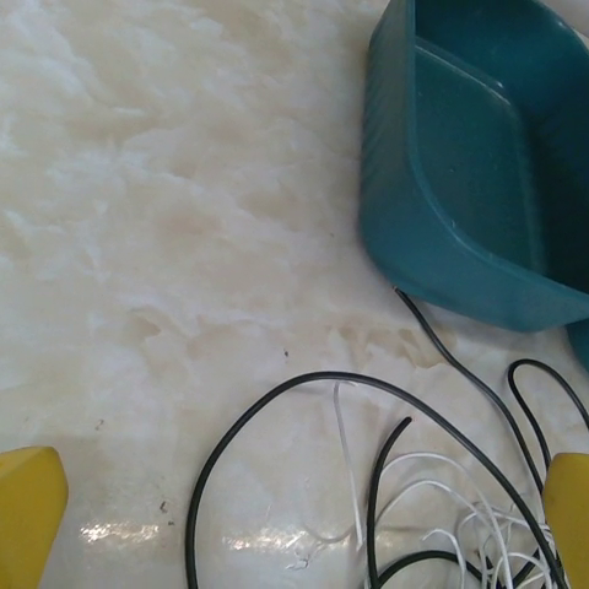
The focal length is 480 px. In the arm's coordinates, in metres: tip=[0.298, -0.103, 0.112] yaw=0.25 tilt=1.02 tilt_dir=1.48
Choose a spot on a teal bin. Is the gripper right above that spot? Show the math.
Teal bin: at (498, 214)
Where the gripper would land: (172, 506)
Gap right in the picture ~ 0.192 m
Gap up in the picture ~ 0.187 m
Picture right, in the arm's axes = (cos(yaw), sin(yaw)) = (cos(0.25), sin(0.25)) = (0.969, 0.247)
Picture up, in the arm's axes = (-sin(yaw), cos(yaw)) = (-0.247, 0.969)
Move = gap right * picture right + gap up * picture up = 0.192 * (0.969, 0.247) + 0.187 * (-0.247, 0.969) = (0.140, 0.229) m
Goal = tip + move = (0.298, -0.103) + (0.140, 0.229) = (0.438, 0.126) m
Distance to move = sqrt(0.140**2 + 0.229**2) = 0.268 m
Lined up (within 0.02 m)? 0.268 >= 0.02, so no
